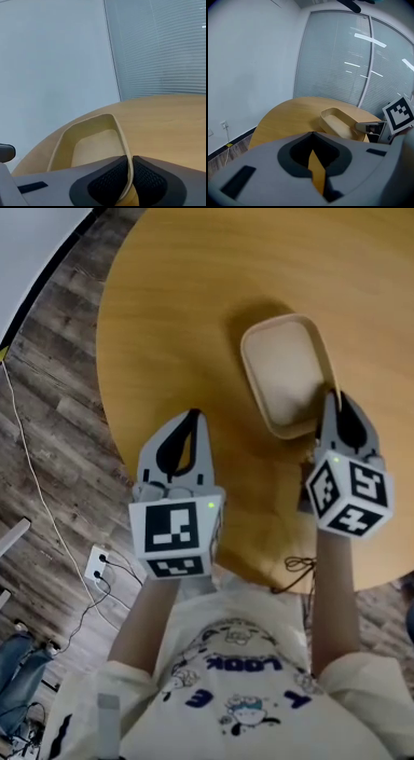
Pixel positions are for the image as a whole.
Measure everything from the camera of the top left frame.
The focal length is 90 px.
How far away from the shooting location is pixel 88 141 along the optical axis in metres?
0.182

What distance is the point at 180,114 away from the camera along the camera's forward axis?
0.797ft

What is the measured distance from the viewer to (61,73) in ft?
3.001

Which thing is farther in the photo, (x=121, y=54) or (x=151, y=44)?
(x=121, y=54)

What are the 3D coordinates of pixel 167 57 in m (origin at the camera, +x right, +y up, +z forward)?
(0.421, 0.334, 0.497)

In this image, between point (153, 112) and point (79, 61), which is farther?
point (79, 61)

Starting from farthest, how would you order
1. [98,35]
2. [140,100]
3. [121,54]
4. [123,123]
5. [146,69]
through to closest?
[98,35] > [121,54] > [146,69] > [140,100] > [123,123]

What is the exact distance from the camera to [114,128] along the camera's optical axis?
0.180 m

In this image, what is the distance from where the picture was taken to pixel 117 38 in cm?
82.6

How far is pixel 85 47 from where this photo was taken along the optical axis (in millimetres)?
968

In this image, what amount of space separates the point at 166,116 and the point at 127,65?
27.45 inches

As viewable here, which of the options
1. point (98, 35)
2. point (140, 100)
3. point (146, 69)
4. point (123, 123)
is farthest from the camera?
point (98, 35)

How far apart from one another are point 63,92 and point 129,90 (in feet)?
2.136

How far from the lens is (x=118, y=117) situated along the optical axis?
36.6cm

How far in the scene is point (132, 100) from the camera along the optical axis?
1.808 ft

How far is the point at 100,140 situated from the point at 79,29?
1192mm

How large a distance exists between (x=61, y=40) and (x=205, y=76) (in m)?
1.254

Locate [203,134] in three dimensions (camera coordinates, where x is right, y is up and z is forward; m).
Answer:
(0.234, -0.077, 0.126)

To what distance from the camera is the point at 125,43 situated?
0.760 m

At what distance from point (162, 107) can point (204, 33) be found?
533mm

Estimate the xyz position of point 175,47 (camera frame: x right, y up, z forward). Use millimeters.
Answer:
(439, 382, 434)

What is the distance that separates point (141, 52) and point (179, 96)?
0.485 metres

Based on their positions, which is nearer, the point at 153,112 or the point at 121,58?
the point at 153,112
